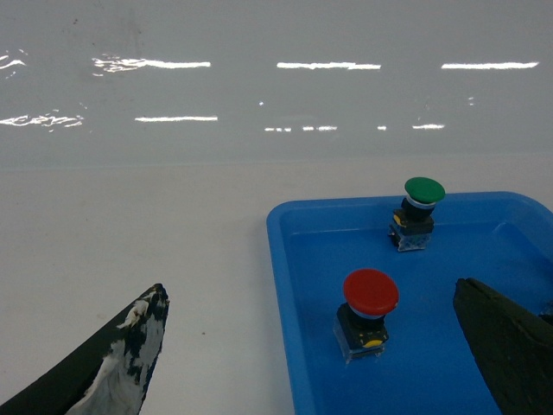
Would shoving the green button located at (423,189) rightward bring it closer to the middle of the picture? no
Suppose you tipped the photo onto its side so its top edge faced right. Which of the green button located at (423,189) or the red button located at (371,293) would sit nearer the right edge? the green button
